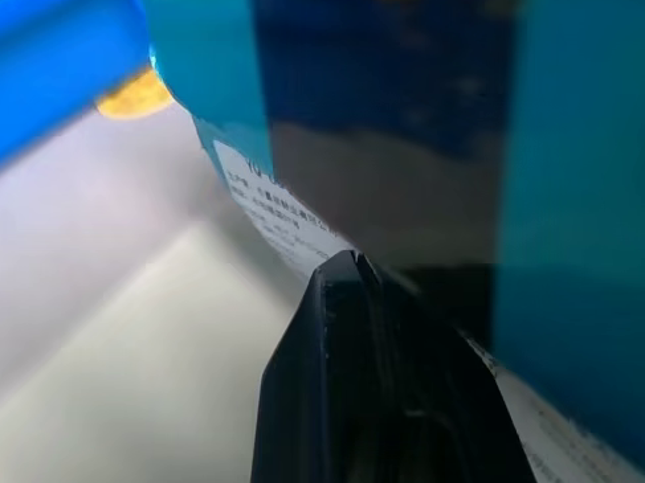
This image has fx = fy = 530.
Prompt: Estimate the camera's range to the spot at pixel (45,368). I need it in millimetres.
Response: 140 millimetres.

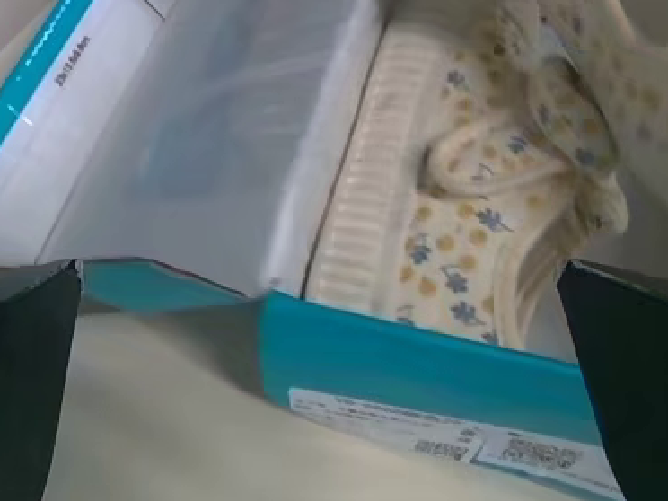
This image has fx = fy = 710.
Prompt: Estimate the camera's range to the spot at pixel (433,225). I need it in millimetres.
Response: 200 millimetres.

